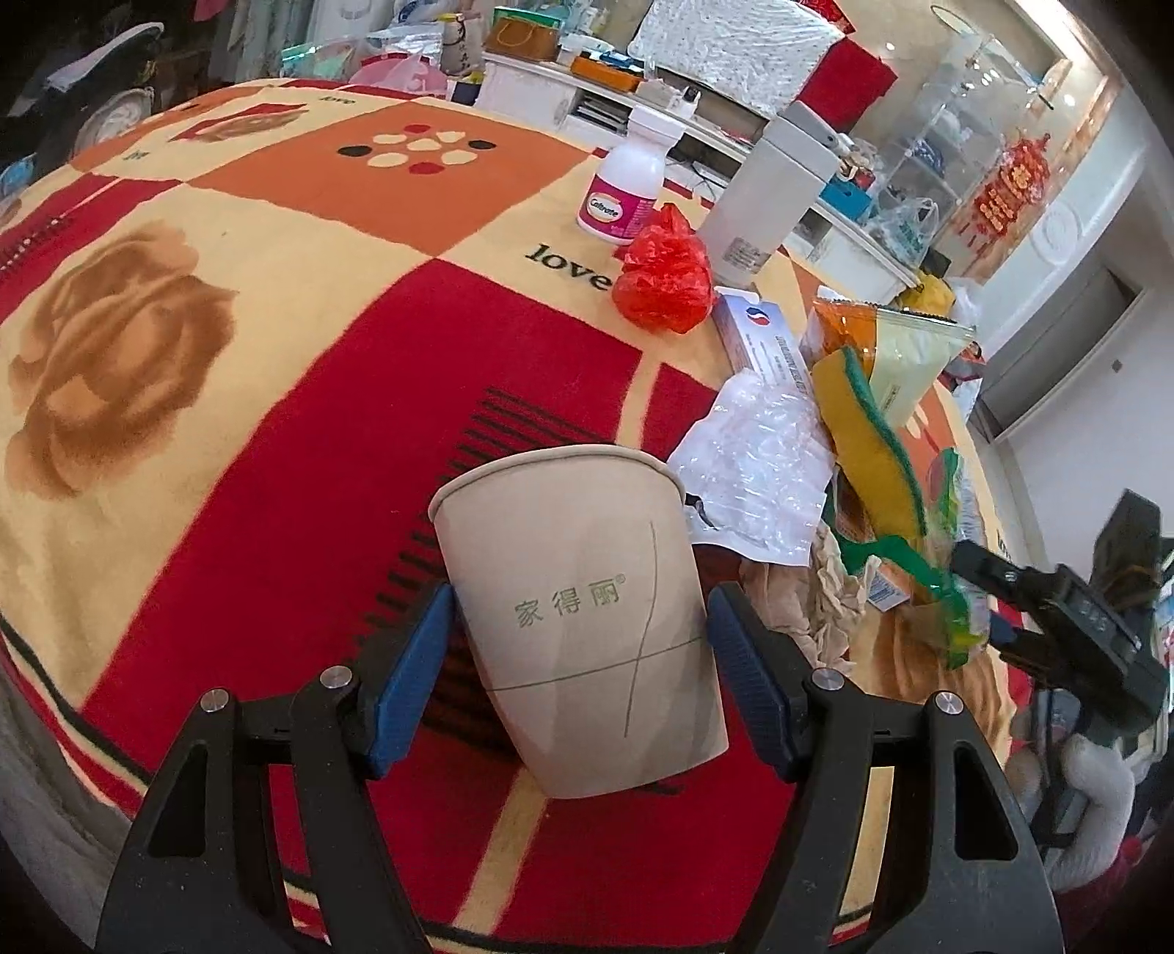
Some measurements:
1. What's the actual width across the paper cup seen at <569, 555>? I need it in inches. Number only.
2.4
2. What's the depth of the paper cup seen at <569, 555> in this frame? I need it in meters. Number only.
0.103
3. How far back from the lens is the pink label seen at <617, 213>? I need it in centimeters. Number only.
28.5
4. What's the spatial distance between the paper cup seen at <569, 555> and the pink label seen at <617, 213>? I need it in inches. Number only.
10.9
